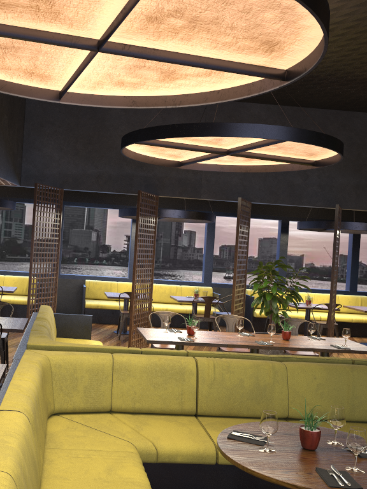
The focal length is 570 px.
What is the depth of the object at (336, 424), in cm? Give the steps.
Edge pixels: (337, 407), (335, 446)
Actual span ~ 21.8 cm
Apparent span = sqrt((337 - 335)**2 + (446 - 407)**2) = 39 px
Distance = focal length * actual span / apparent span = 570 * 21.8 / 39 = 318.6 cm
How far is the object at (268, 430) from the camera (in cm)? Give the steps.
Edge pixels: (269, 410), (267, 452)
Actual span ~ 22.5 cm
Apparent span = sqrt((269 - 267)**2 + (452 - 410)**2) = 42 px
Distance = focal length * actual span / apparent span = 570 * 22.5 / 42 = 305.4 cm
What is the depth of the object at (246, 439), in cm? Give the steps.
Edge pixels: (228, 434), (266, 442)
Actual span ~ 21.9 cm
Apparent span = sqrt((266 - 228)**2 + (442 - 434)**2) = 39 px
Distance = focal length * actual span / apparent span = 570 * 21.9 / 39 = 320.1 cm
